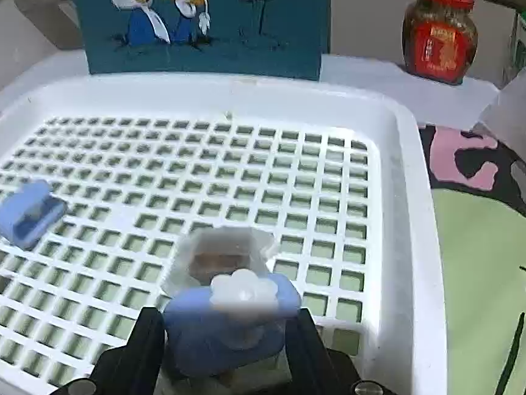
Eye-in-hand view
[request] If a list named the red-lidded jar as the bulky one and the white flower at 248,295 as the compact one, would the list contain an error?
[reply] no
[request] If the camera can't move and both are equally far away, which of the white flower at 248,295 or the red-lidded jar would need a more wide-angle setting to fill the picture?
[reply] the red-lidded jar
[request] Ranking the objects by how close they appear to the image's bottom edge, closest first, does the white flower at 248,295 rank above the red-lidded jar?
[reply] yes
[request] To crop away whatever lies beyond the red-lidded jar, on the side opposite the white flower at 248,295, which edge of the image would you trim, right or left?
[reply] right
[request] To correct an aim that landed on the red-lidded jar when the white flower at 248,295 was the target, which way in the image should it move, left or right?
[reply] left
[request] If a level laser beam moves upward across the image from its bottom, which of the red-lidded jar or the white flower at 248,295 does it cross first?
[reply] the white flower
